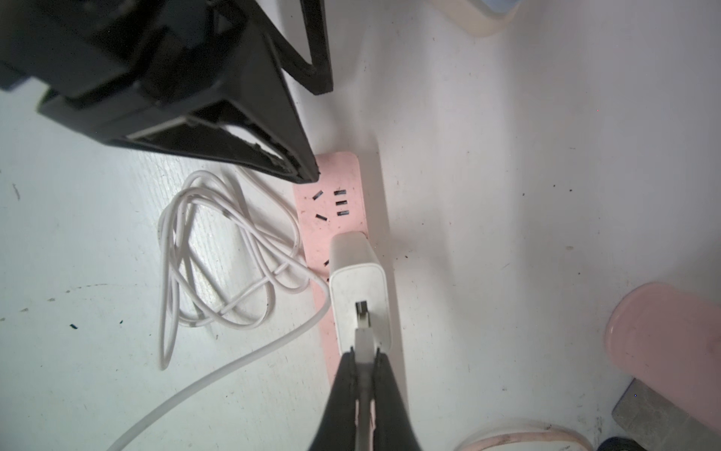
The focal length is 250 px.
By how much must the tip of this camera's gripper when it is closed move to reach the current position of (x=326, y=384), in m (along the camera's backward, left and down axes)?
(-0.125, 0.032, 0.080)

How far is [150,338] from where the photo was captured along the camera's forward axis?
192 mm

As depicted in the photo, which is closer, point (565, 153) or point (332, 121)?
point (332, 121)

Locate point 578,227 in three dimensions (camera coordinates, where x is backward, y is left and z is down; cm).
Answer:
(-22.5, -19.2, 0.3)

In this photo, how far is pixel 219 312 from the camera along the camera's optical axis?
7.49 inches

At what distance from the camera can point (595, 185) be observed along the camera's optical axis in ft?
0.719

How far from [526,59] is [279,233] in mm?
222

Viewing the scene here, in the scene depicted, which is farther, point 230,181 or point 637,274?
point 637,274

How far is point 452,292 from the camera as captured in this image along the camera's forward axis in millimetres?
220

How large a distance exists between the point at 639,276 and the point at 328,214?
30.8 cm

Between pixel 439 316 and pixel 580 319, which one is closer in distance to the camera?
pixel 439 316

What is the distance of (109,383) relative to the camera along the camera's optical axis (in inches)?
7.66

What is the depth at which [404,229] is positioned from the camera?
0.203 meters

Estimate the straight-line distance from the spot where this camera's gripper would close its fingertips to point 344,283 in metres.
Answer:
0.032

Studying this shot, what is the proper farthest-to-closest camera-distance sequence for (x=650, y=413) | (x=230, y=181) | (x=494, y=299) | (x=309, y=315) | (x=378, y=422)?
(x=650, y=413)
(x=494, y=299)
(x=309, y=315)
(x=230, y=181)
(x=378, y=422)

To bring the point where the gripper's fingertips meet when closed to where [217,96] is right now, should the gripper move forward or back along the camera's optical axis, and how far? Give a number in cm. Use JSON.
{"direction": "back", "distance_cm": 3.3}

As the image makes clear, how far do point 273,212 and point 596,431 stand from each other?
1.330ft

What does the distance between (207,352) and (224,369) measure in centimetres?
1.9

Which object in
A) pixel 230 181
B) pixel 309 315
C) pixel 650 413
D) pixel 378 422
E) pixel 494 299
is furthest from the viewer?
pixel 650 413

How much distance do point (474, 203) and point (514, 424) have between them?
0.736 ft

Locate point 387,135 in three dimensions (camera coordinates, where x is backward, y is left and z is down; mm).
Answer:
(-187, -18, -61)

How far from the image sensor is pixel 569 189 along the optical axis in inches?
8.51

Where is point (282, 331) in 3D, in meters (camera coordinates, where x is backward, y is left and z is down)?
(-0.206, 0.065, 0.081)

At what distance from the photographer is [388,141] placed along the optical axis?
7.39 inches

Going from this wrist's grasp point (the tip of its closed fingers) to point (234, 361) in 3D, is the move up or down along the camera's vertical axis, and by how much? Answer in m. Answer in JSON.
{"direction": "down", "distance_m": 0.054}

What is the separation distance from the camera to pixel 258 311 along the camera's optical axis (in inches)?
7.85

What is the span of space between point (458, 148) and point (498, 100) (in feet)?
0.147
